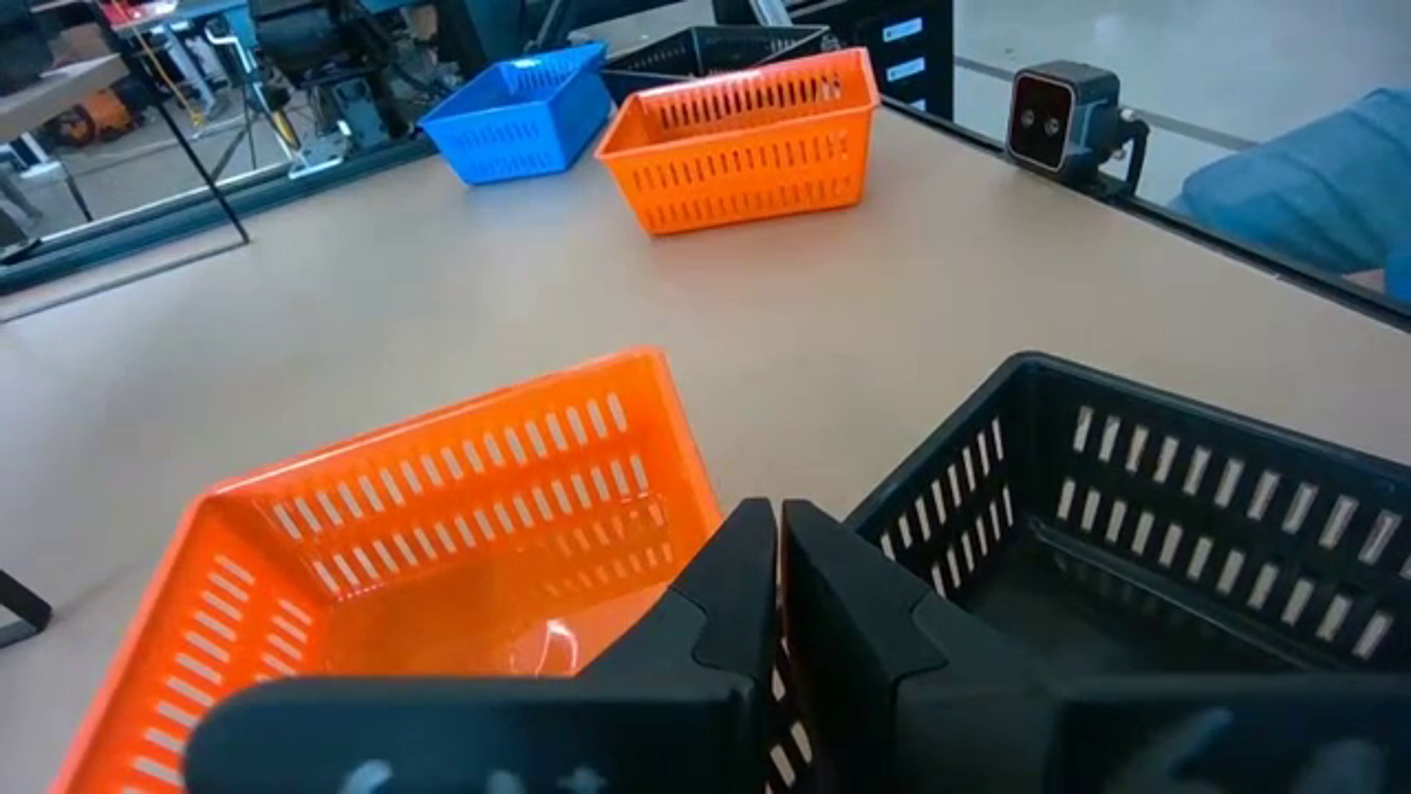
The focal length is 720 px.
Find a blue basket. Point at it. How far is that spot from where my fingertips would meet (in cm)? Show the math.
Where the fingertips would meet: at (777, 529), depth ~ 11.0 cm
Blue basket: at (512, 129), depth ~ 52.8 cm
Forward = object depth - fingertip depth = 52.8 - 11.0 = 41.8 cm
Right of the fingertips ~ -15.8 cm
Down from the fingertips ~ -22.4 cm
Distance = sqrt(forward**2 + right**2 + down**2) = sqrt(41.8**2 + (-15.8)**2 + (-22.4)**2) = 50.0 cm
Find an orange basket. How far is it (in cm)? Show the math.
Pixel: (733, 146)
Opposite edges: (613, 174), (870, 122)
Size in the image = sqrt((870 - 613)**2 + (174 - 122)**2) = 262 px
Real size ~ 13.5 cm
Depth = focal length * real size / size in the image = 720 * 13.5 / 262 = 37.1 cm
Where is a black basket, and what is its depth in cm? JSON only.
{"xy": [702, 51], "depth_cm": 61.4}
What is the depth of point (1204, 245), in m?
0.310
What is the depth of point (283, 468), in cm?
21.5
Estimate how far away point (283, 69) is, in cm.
59.1
